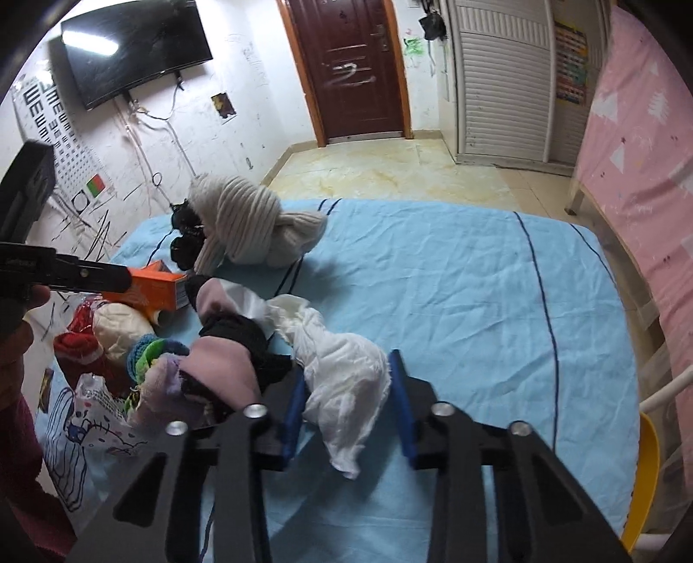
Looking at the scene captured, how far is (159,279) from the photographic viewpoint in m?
0.157

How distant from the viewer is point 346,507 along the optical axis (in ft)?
0.292

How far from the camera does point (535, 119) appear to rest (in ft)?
3.988

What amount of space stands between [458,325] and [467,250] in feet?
0.191

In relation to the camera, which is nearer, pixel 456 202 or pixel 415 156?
pixel 456 202

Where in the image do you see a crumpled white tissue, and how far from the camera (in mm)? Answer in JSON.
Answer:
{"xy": [342, 368], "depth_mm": 99}

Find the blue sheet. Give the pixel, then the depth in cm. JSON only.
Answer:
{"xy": [455, 303], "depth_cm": 14.3}

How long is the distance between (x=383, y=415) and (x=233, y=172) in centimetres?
181.5

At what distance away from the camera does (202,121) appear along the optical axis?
3.700 feet

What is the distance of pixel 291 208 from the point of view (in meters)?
0.233

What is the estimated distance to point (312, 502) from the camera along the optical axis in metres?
0.092

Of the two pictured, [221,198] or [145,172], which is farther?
[145,172]

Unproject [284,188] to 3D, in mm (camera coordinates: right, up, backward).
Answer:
(-482, 814, -1863)

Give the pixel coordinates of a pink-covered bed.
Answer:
(650,195)

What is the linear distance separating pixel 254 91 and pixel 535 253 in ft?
7.630

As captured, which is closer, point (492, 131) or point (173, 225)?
point (173, 225)

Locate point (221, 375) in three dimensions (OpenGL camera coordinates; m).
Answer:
(-0.049, -0.031, -0.090)

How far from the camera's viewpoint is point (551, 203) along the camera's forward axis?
4.197 feet

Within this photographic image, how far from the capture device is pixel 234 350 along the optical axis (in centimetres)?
10.3

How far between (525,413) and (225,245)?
0.198 meters

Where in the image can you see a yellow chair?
(646, 468)
